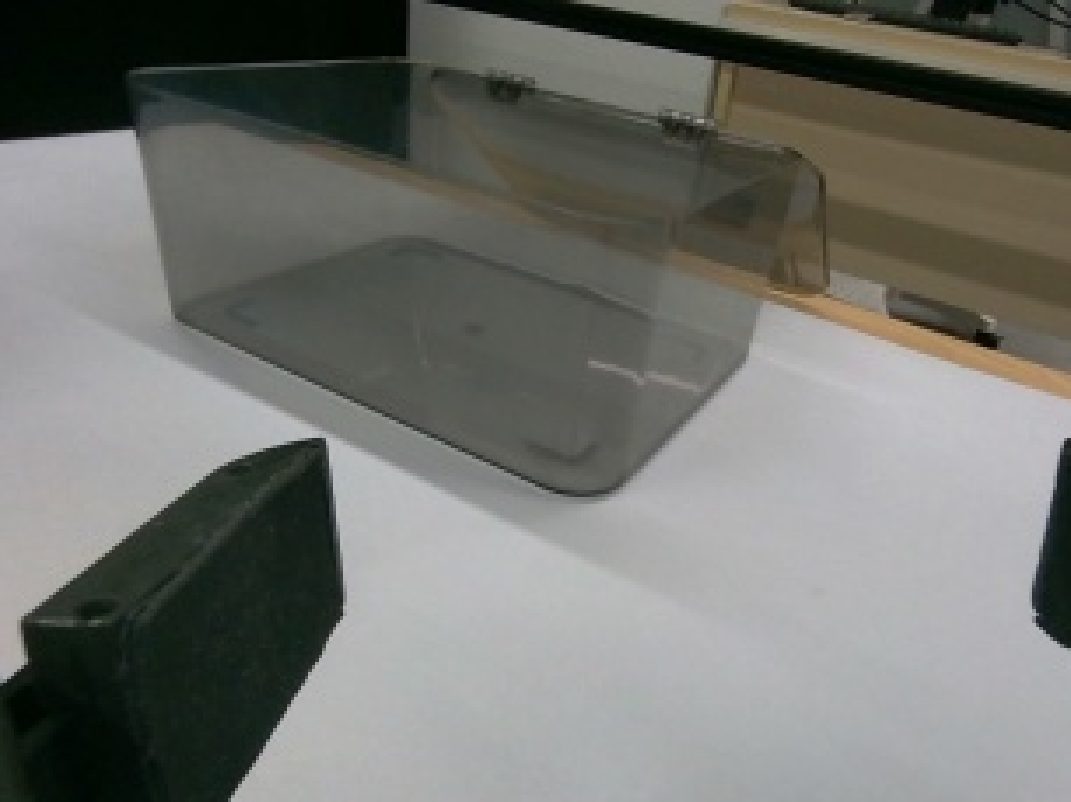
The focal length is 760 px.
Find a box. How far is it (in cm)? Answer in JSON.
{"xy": [488, 250], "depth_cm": 22.9}
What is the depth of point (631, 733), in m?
0.185
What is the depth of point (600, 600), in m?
0.222
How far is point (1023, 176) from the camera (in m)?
1.245
